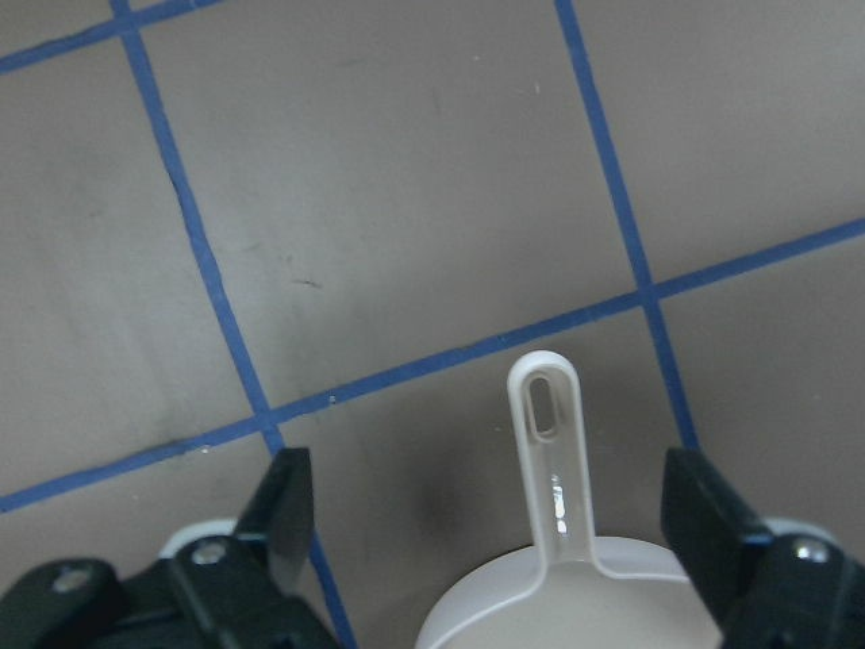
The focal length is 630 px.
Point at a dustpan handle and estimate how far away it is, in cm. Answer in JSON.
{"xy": [554, 465], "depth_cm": 36.9}
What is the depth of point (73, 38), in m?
0.353
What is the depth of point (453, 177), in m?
0.359
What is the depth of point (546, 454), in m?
0.368
